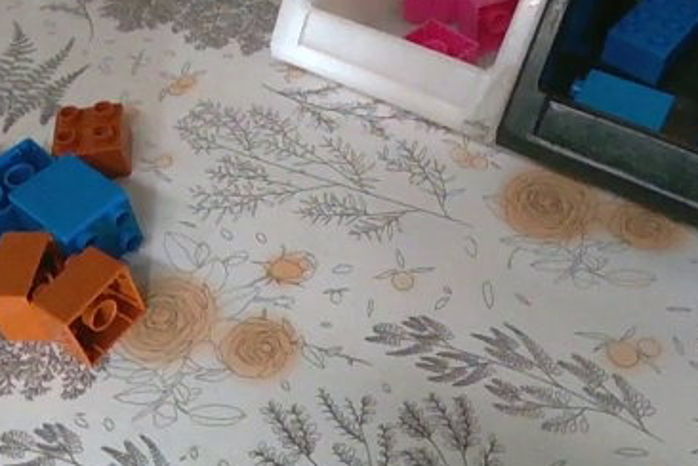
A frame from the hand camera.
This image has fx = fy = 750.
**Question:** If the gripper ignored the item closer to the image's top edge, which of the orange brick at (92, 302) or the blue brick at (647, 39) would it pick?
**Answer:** the orange brick

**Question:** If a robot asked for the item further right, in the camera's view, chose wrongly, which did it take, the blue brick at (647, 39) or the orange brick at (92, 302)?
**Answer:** the orange brick

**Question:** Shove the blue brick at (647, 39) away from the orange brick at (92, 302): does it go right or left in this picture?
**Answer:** right

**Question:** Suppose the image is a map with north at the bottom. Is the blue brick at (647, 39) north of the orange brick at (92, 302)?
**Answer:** no

